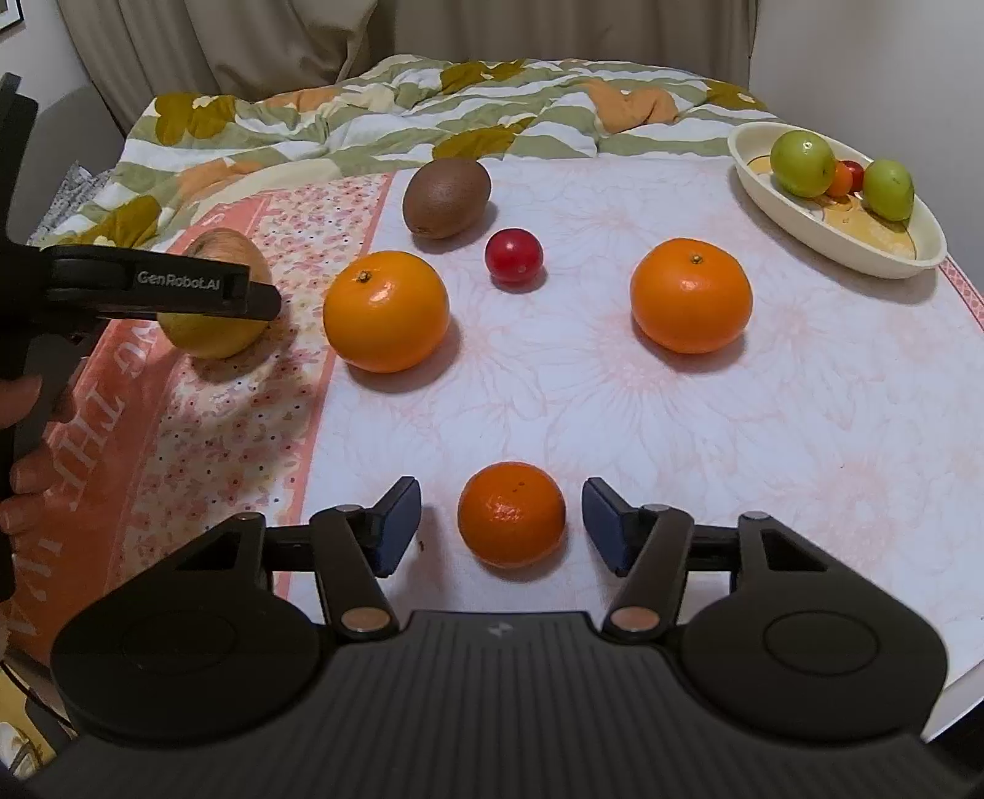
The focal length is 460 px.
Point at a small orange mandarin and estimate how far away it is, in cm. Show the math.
Pixel: (512, 514)
Edges: (457, 515), (566, 515)
Size in pixels = 566 - 457 = 109 px
Real size ≈ 3.6 cm
Distance = focal length × real size / size in pixels = 460 × 3.6 / 109 = 15.2 cm
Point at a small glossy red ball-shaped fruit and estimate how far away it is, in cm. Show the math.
Pixel: (514, 255)
Edges: (484, 255), (543, 255)
Size in pixels = 543 - 484 = 59 px
Real size ≈ 3.0 cm
Distance = focal length × real size / size in pixels = 460 × 3.0 / 59 = 23.4 cm
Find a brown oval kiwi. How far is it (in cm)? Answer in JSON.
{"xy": [448, 197], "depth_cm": 25.4}
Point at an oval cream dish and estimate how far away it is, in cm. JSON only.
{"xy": [818, 237], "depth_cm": 22.6}
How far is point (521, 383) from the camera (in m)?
0.21
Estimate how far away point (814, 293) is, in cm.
22.9
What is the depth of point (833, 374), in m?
0.19
